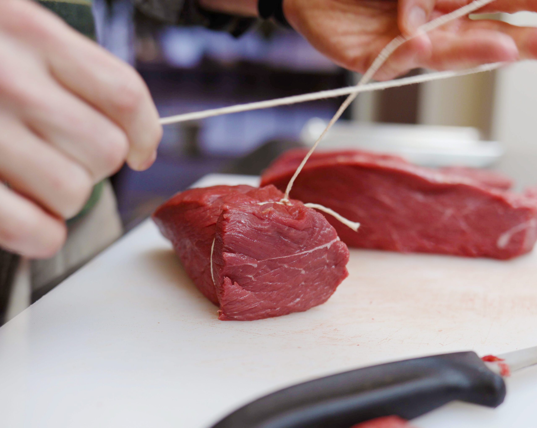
Operator: the depth at the raw beef fillet near (254, 250)? Use a full sentence.
Robot: The photo places the raw beef fillet near (254, 250) at a depth of 45.5cm.
Operator: Estimate depth: the point at (491, 230). Use a full sentence.
Robot: In this image, the depth of the point at (491, 230) is roughly 59.2cm.
Operator: Is the point at (61, 115) more distant from the camera than 15cm? True or false?
Robot: True.
